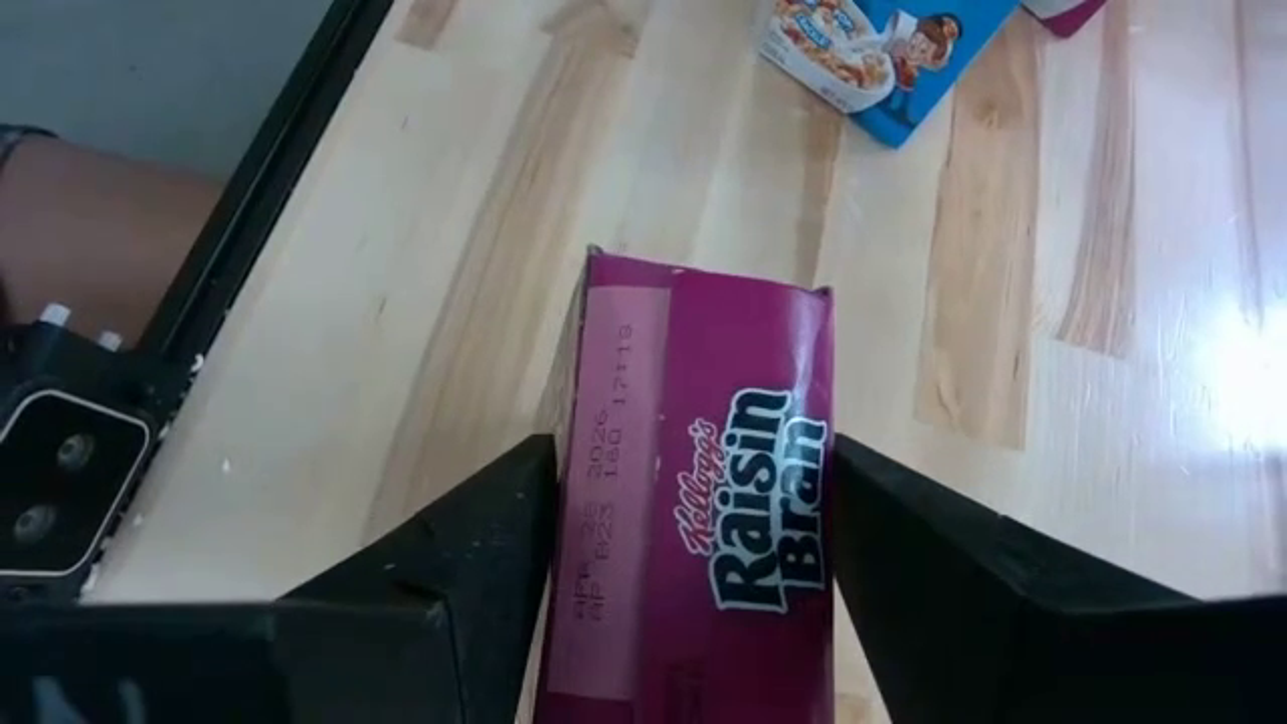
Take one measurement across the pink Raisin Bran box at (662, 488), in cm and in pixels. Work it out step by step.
True span ≈ 3.6 cm
Edge pixels: (566, 488), (827, 488)
Apparent span = 827 - 566 = 261 px
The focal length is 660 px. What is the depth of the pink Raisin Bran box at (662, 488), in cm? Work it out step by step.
Distance from the camera = focal length · true span / apparent span = 660 · 3.6 / 261 = 9.1 cm
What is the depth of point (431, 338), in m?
0.216
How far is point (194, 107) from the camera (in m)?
1.030
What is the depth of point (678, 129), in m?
0.255
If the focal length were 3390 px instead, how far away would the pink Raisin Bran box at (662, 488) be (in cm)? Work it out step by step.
Distance from the camera = focal length · true span / apparent span = 3390 · 3.6 / 261 = 46.8 cm
